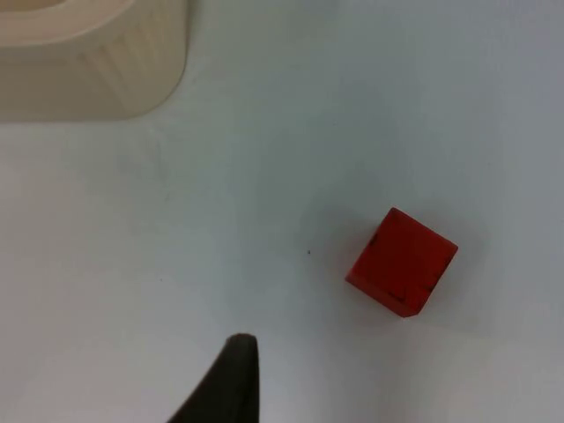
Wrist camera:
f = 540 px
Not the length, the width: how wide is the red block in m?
It's about 0.049 meters across.

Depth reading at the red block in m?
I'd say 0.336 meters.

